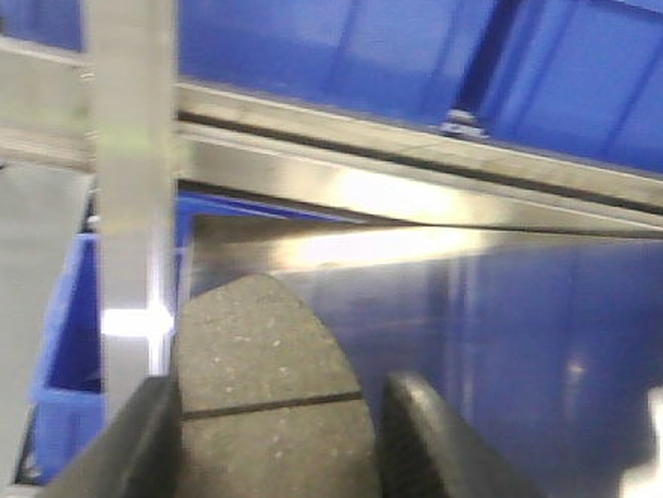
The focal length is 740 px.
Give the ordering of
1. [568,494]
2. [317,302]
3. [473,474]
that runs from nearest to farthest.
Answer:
[473,474], [568,494], [317,302]

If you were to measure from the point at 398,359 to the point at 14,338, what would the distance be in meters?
1.392

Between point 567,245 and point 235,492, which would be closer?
point 235,492

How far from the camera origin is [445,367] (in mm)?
497

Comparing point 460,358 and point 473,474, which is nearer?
point 473,474

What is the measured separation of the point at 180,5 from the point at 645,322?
476mm

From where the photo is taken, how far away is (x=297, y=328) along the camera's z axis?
0.432 feet

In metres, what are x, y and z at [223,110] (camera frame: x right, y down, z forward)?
(-0.094, -0.121, 0.644)

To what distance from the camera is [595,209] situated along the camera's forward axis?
71.3cm

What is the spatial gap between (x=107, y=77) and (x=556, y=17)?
405 millimetres

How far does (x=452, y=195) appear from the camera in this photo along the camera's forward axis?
2.193 ft

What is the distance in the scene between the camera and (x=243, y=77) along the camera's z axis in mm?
723

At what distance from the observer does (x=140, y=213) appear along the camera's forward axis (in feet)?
2.026

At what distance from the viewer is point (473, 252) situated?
0.640 meters

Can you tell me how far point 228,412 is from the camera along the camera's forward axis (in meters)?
0.113

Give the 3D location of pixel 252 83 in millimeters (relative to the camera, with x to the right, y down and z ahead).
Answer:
(-78, -163, 727)

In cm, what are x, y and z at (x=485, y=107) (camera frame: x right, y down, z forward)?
(15.4, -14.2, 75.9)

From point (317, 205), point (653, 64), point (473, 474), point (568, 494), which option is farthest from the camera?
point (653, 64)

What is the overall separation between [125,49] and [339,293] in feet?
0.796

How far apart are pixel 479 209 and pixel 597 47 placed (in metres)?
0.192

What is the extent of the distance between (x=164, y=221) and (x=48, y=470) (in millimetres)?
441

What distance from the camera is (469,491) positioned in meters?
0.083

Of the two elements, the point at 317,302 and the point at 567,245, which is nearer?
the point at 317,302
